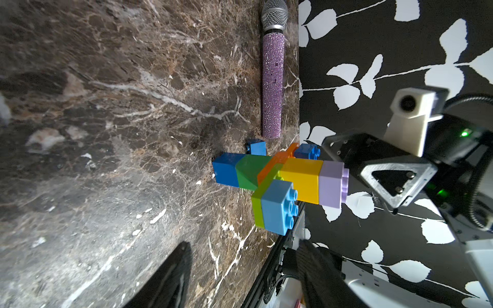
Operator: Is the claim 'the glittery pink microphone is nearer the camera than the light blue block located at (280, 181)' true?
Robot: no
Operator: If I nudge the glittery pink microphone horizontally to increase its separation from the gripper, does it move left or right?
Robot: right
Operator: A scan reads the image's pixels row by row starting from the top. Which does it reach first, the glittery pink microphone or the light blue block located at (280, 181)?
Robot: the glittery pink microphone
